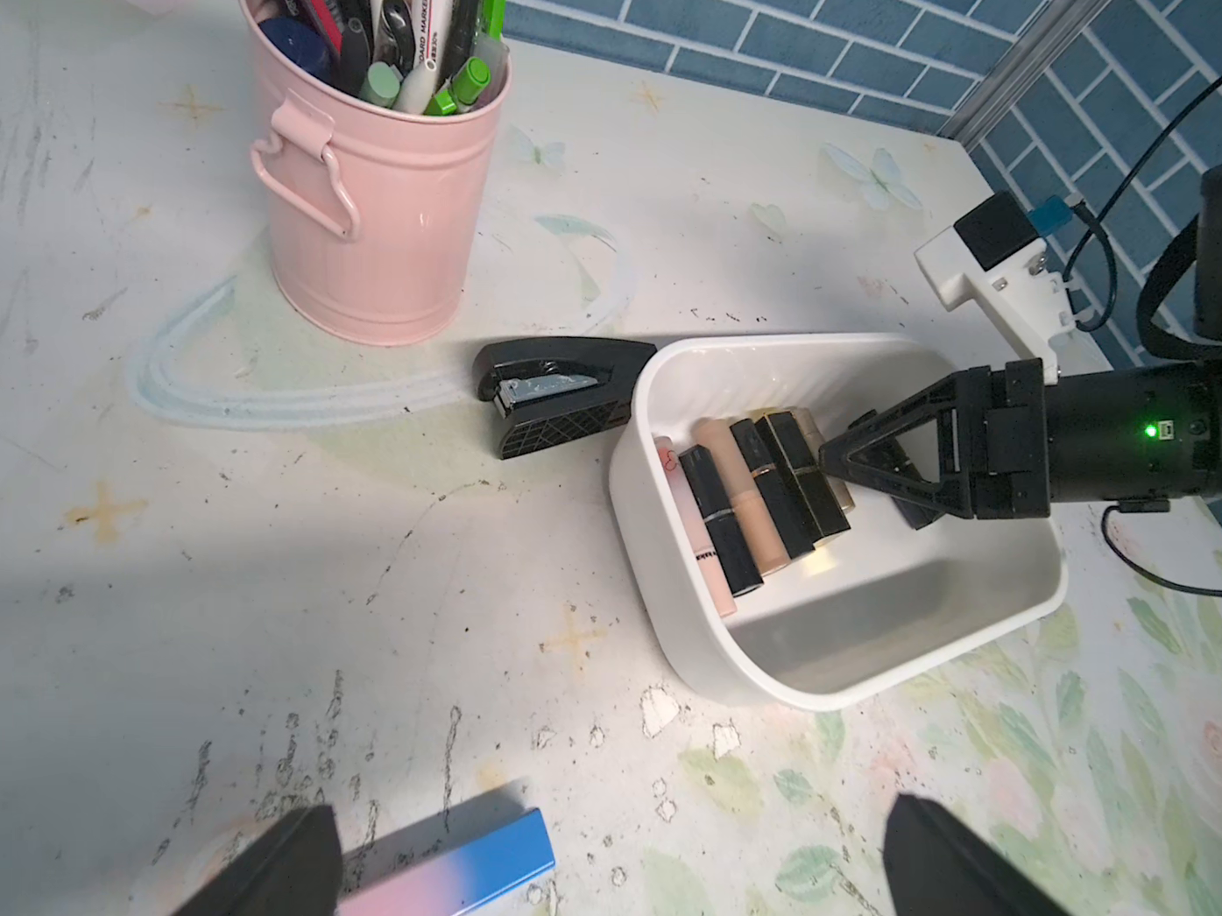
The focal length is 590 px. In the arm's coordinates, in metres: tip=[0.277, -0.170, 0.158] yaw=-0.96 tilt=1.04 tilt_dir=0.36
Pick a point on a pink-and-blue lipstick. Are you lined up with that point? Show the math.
Pink-and-blue lipstick: pixel (452, 871)
Going straight down, the gripper lands at: (448, 828)
Gap right in the picture ~ 0.000 m
Gap up in the picture ~ -0.012 m
Picture right, in the arm's axes = (cos(yaw), sin(yaw)) = (cos(-0.96), sin(-0.96)) = (0.574, -0.819)
Picture up, in the arm's axes = (-sin(yaw), cos(yaw)) = (0.819, 0.574)
Move = gap right * picture right + gap up * picture up = 0.000 * (0.574, -0.819) + (-0.012) * (0.819, 0.574) = (-0.010, -0.007) m
Target = tip + move = (0.277, -0.170) + (-0.010, -0.007) = (0.267, -0.177) m
Distance to move = sqrt((-0.010)**2 + (-0.007)**2) = 0.012 m
Lined up (within 0.02 m)? 0.012 < 0.02, so yes
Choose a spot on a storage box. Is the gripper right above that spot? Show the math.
Storage box: pixel (833, 652)
Going straight down, the gripper lands at: (448, 828)
Gap right in the picture ~ 0.191 m
Gap up in the picture ~ 0.076 m
Picture right, in the arm's axes = (cos(yaw), sin(yaw)) = (cos(-0.96), sin(-0.96)) = (0.574, -0.819)
Picture up, in the arm's axes = (-sin(yaw), cos(yaw)) = (0.819, 0.574)
Move = gap right * picture right + gap up * picture up = 0.191 * (0.574, -0.819) + 0.076 * (0.819, 0.574) = (0.172, -0.113) m
Target = tip + move = (0.277, -0.170) + (0.172, -0.113) = (0.449, -0.283) m
Distance to move = sqrt(0.172**2 + (-0.113)**2) = 0.206 m
Lined up (within 0.02 m)? 0.206 >= 0.02, so no
